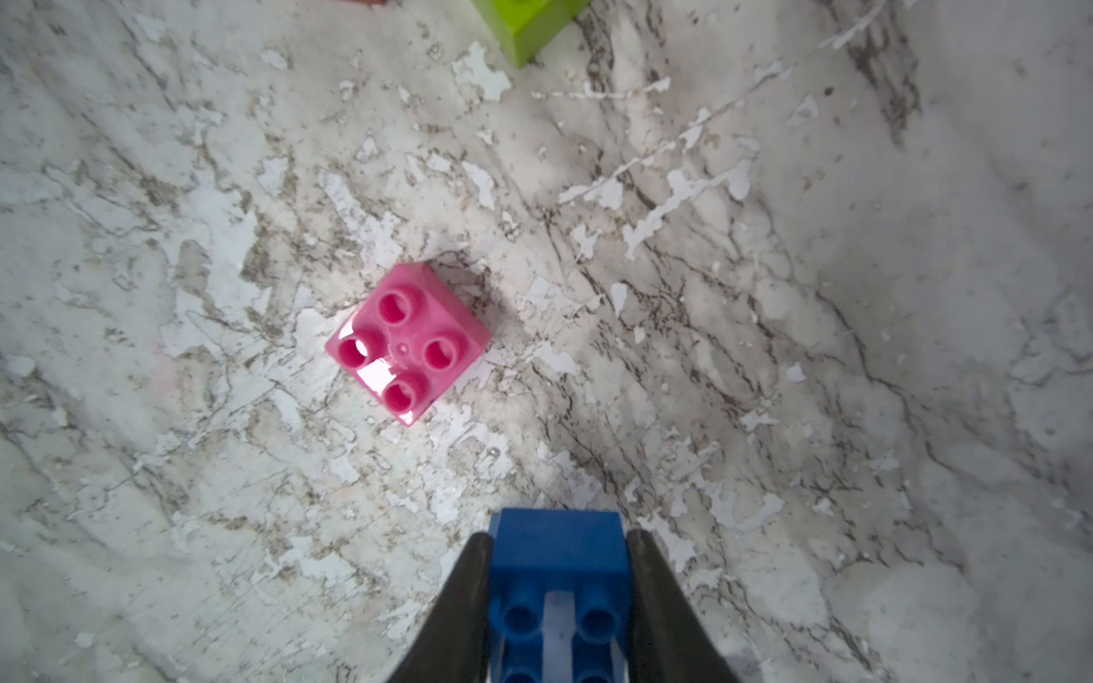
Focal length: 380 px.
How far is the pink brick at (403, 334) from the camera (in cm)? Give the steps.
Actual size ~ 3.1 cm
Edges: (366, 298), (453, 384)
Apparent size = sqrt((453 - 366)**2 + (384 - 298)**2) = 122 px
Distance = focal length * actual size / apparent size = 380 * 3.1 / 122 = 9.7 cm
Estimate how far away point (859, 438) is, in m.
0.134
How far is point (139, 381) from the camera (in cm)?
12.6
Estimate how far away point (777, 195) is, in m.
0.118
